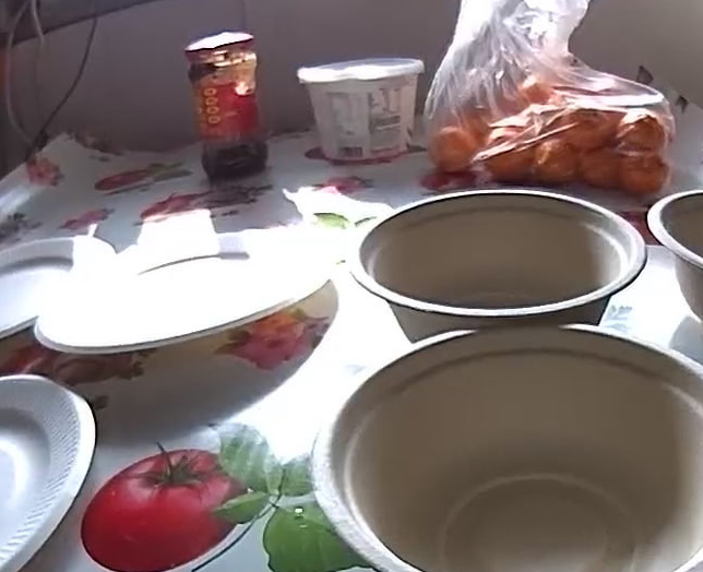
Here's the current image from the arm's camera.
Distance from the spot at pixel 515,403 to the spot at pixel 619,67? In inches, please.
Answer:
Roughly 25 inches
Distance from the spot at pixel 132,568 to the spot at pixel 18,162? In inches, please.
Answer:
Roughly 33 inches
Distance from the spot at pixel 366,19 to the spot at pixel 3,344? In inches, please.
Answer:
Roughly 23 inches
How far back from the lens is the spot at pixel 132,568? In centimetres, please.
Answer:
Roughly 22 centimetres
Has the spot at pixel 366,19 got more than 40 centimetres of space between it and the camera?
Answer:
Yes
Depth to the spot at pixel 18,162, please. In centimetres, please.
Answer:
Roughly 89 centimetres
